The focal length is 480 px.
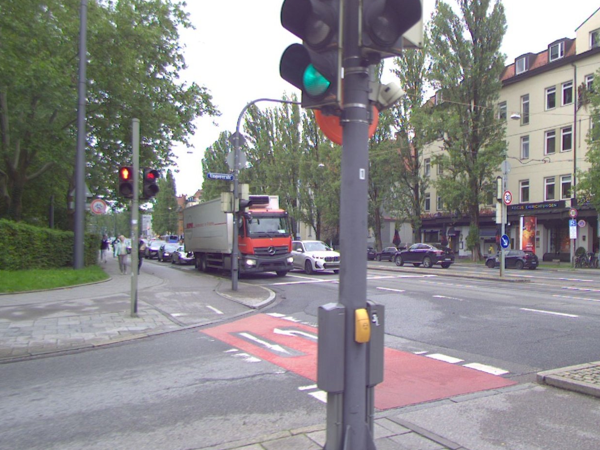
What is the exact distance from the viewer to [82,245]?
23.1 metres

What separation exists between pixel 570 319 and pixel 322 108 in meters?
8.62

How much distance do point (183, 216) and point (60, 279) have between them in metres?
15.9

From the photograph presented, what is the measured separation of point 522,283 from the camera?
16115 mm

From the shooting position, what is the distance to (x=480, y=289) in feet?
46.8

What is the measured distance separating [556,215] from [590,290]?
106 feet

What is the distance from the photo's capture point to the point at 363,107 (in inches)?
116

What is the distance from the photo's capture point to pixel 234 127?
48.8 ft

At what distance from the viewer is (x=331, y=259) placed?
9.19 ft

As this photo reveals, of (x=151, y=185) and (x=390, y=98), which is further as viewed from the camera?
(x=151, y=185)

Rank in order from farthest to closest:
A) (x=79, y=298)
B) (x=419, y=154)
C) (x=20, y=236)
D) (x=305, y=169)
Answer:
(x=305, y=169) > (x=419, y=154) > (x=20, y=236) > (x=79, y=298)

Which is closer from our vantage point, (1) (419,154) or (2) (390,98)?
(2) (390,98)

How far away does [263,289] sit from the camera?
47.0 ft

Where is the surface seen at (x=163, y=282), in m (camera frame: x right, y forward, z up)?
(-4.42, 16.18, -1.81)

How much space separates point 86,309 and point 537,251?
43.9 meters

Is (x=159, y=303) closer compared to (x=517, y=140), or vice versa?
(x=159, y=303)

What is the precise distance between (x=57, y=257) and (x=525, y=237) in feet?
112

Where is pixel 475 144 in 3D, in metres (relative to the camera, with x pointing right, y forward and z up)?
(16.95, 45.14, 7.50)

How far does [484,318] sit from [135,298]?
7948 mm

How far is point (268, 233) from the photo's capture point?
2151cm

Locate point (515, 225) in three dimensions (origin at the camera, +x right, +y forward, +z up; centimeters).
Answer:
(2216, 4748, -10)

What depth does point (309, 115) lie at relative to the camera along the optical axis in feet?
10.4

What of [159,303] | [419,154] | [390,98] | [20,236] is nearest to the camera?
[390,98]
